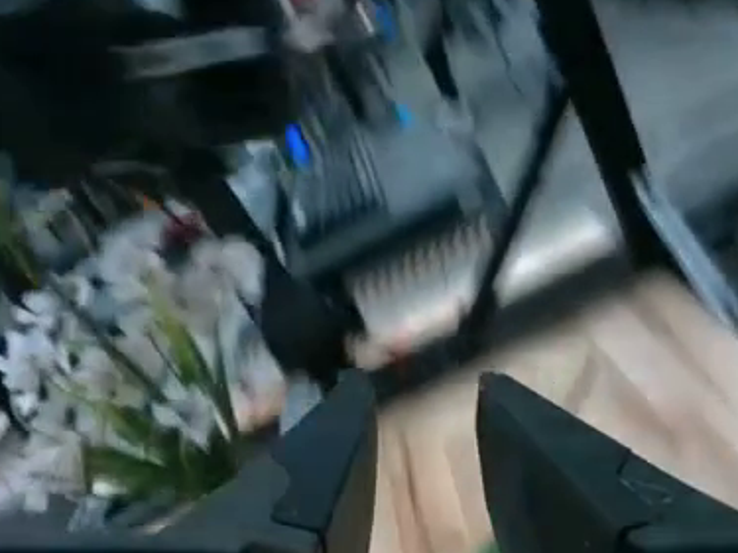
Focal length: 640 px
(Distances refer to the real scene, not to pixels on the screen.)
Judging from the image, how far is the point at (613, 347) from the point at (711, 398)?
Approximately 11.4 centimeters.
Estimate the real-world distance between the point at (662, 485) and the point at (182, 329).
Approximately 35.2 centimeters.
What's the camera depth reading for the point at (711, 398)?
Approximately 49.8 centimeters.
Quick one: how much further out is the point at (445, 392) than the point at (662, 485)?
Approximately 60.5 centimeters.
